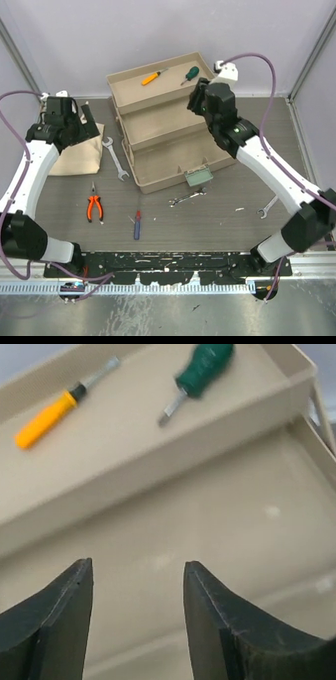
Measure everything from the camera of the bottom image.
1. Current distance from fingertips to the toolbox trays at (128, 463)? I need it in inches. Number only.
6.3
